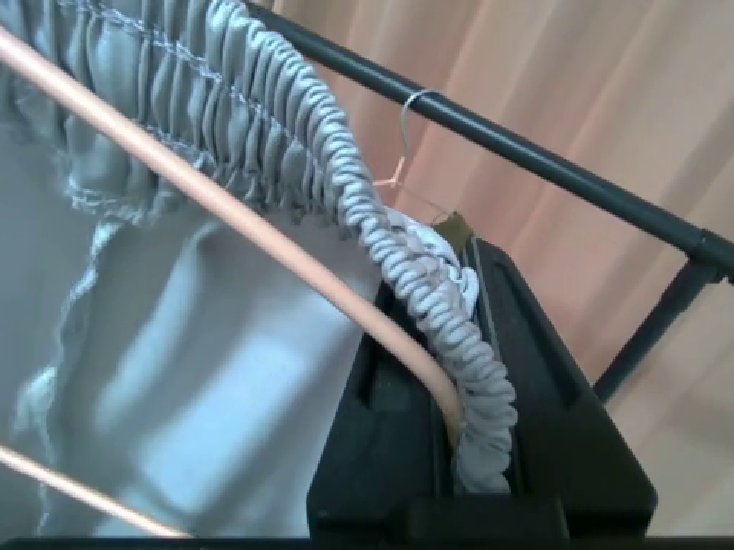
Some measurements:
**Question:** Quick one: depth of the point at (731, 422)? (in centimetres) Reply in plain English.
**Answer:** The distance between the lens and the point at (731, 422) is 66.8 centimetres.

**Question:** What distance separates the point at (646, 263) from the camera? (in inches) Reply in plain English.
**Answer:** From the viewpoint of this photo, the point at (646, 263) is 23.8 inches away.

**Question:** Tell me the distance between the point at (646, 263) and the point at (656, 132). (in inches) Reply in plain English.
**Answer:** The segment joining the point at (646, 263) and the point at (656, 132) has a length of 6.7 inches.

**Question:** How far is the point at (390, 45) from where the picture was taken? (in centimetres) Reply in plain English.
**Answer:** From the viewpoint of this photo, the point at (390, 45) is 58.1 centimetres away.

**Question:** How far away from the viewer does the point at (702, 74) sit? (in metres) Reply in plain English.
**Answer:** In this image, the depth of the point at (702, 74) is roughly 0.483 metres.

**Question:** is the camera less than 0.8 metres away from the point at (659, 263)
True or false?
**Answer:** true

